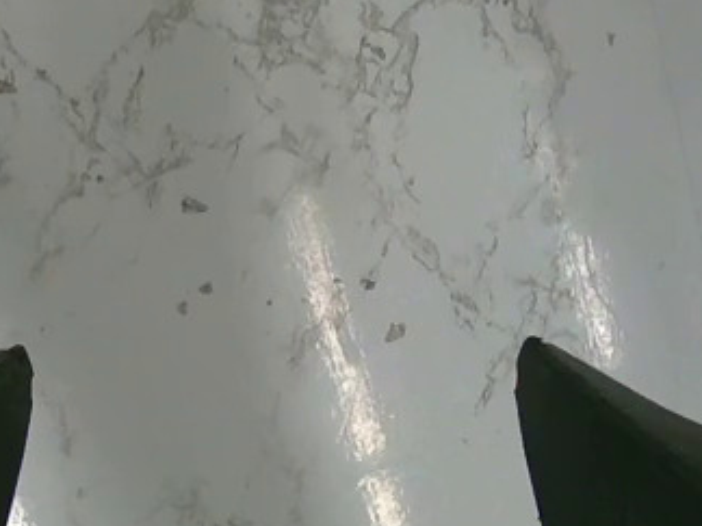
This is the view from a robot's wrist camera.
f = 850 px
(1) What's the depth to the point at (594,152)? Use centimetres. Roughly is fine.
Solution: 40cm
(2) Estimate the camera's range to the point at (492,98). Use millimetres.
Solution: 382mm
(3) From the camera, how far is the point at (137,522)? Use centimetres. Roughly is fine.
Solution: 34cm
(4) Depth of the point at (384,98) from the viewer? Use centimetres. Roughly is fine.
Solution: 36cm
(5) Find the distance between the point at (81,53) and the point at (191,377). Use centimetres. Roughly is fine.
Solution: 13cm
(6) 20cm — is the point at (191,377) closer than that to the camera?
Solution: no
